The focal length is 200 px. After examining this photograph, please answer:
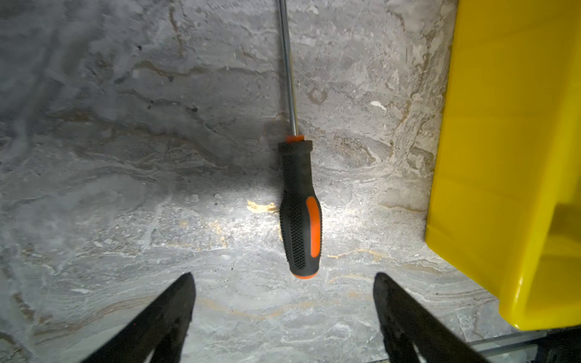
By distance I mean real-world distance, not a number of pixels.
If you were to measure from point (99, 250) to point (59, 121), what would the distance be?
87 mm

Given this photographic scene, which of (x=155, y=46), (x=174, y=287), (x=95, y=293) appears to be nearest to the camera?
(x=174, y=287)

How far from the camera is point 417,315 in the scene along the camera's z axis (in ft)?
0.22

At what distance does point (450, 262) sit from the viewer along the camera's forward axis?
0.16 metres

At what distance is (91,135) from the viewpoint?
136mm

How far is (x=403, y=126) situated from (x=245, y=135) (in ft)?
0.42

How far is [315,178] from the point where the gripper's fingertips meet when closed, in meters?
0.09

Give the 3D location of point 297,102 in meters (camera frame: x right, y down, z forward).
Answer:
(0.008, -0.049, 0.151)

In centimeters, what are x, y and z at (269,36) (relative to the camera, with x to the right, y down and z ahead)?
(-1.2, -8.8, 14.0)

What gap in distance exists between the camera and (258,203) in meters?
0.16

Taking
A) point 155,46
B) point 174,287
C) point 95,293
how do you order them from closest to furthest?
point 174,287, point 155,46, point 95,293

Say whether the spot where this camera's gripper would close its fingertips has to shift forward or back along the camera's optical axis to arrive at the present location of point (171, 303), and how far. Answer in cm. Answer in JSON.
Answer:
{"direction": "back", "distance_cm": 1.8}

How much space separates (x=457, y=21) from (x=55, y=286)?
1.152ft

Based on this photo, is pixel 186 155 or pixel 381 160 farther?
pixel 381 160

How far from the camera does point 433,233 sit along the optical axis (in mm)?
178

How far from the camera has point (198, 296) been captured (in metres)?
0.17

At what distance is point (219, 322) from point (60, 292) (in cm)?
11.9

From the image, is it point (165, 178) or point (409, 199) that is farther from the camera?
point (409, 199)

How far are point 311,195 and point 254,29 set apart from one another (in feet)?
0.37

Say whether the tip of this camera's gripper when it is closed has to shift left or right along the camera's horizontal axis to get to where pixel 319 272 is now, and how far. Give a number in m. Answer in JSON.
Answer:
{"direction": "right", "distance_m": 0.030}

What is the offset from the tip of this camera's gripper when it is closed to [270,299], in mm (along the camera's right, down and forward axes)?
(-13, 52, 83)

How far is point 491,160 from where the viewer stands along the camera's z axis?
0.426 feet

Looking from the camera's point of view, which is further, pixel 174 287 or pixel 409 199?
pixel 409 199

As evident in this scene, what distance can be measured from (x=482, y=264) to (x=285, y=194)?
0.466ft

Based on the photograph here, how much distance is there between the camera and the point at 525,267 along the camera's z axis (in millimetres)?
113

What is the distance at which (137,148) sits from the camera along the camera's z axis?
5.56 inches

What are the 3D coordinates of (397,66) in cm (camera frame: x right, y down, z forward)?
(8.5, -7.6, 15.6)
